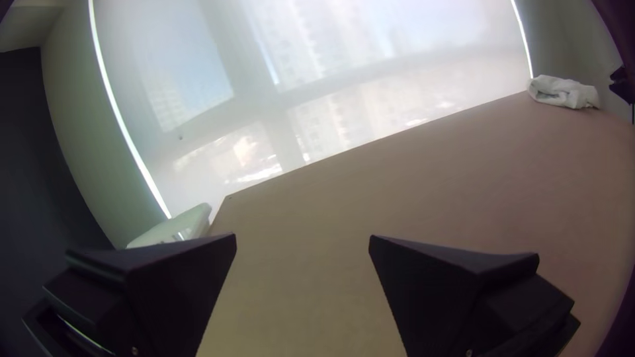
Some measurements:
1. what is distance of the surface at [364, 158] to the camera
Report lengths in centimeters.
41.0 cm.
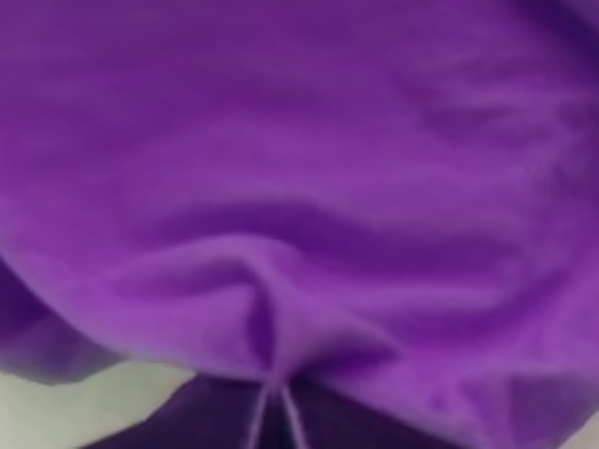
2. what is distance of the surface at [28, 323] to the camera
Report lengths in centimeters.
14.2 cm.
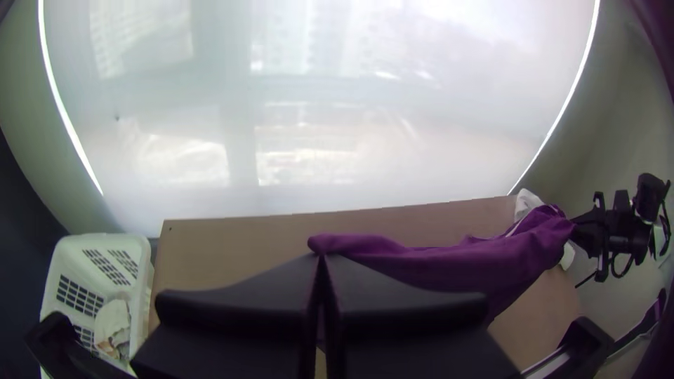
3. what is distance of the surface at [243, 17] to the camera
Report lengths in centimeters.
38.5 cm.
